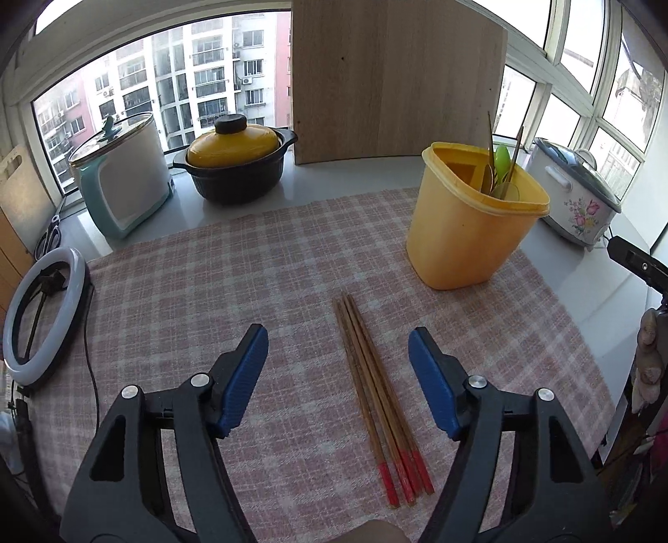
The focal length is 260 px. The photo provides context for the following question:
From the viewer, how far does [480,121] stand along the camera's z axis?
1.713 ft

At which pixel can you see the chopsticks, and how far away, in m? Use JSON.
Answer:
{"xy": [376, 397], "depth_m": 0.203}

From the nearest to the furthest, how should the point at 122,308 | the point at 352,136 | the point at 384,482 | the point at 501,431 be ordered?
1. the point at 501,431
2. the point at 384,482
3. the point at 122,308
4. the point at 352,136

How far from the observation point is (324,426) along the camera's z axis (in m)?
0.188

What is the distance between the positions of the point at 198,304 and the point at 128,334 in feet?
0.323

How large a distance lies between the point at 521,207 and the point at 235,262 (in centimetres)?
31.1

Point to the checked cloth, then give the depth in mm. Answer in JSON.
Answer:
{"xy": [258, 284], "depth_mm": 277}

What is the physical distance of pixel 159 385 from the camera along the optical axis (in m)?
0.187

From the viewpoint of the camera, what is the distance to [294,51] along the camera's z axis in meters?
0.310

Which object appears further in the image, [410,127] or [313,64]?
[410,127]

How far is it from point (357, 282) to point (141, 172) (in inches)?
13.88

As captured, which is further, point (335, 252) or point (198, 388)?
point (335, 252)

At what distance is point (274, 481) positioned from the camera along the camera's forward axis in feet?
0.492

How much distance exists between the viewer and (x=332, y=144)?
456 millimetres

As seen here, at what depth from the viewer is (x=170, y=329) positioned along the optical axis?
228 mm

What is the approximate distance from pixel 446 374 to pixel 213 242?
31.6 cm

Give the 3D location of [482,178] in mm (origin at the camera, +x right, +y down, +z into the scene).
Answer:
(191, -111, 284)

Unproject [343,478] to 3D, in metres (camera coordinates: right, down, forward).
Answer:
(0.007, 0.176, 0.157)

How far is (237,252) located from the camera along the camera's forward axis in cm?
30.4
